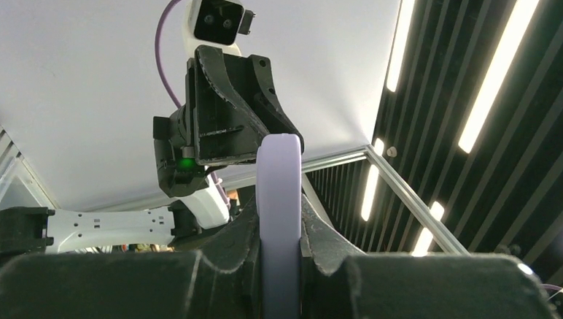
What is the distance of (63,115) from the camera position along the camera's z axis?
701mm

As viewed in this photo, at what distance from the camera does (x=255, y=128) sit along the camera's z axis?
21.9 cm

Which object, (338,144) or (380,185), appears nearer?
(338,144)

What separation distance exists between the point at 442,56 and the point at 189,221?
7.260ft

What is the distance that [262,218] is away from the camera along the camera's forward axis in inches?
3.59

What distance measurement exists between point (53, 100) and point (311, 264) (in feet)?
2.616

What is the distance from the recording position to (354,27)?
0.754 m

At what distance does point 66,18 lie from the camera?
1.949 ft

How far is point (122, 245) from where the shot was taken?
2.004ft

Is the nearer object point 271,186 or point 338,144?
point 271,186

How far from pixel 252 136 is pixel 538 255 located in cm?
221.7

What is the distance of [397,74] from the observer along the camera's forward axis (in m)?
2.717

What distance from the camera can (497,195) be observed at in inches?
80.87

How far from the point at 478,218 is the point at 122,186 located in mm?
2317

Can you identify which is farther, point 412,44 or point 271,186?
point 412,44

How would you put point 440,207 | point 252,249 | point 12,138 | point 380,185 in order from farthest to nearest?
point 380,185, point 440,207, point 12,138, point 252,249

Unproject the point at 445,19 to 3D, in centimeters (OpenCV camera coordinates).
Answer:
(110.0, -93.9, 206.6)

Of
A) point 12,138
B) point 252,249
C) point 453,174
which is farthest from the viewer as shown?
point 453,174

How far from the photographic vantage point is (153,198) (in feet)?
2.980

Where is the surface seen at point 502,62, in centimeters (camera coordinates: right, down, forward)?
(123.0, -53.8, 170.1)

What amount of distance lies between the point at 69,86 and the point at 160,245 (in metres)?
0.391

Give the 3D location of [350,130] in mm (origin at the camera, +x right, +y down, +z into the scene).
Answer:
(212, -89, 961)

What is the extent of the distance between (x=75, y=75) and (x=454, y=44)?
217.3cm
